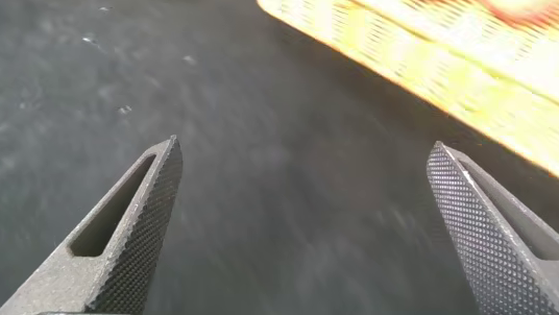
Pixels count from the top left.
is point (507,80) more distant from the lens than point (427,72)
No.

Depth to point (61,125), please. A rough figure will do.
Around 30 cm.

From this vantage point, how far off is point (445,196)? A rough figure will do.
Around 11 cm.

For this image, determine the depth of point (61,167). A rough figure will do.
Around 29 cm.

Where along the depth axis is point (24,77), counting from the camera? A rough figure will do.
Around 33 cm.

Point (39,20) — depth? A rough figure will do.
Around 36 cm.

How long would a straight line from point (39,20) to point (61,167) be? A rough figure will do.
Around 18 cm.

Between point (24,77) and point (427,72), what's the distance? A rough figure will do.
Around 37 cm.

